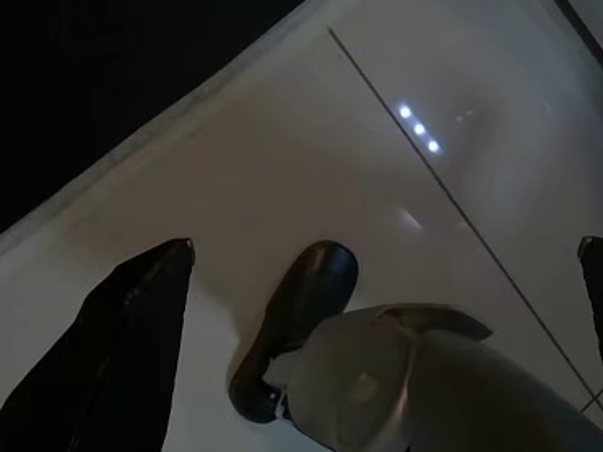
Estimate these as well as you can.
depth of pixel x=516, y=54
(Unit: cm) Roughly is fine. Close to 68 centimetres.
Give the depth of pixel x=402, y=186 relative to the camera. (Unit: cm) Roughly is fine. Estimated at 68 centimetres.
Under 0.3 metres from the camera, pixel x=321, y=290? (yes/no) no
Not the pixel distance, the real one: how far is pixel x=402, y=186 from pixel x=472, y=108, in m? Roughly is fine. Just about 0.11 metres.
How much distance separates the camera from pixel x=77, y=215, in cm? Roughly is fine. It's about 62 centimetres away.
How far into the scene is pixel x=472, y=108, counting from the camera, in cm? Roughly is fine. Looks like 68 centimetres.
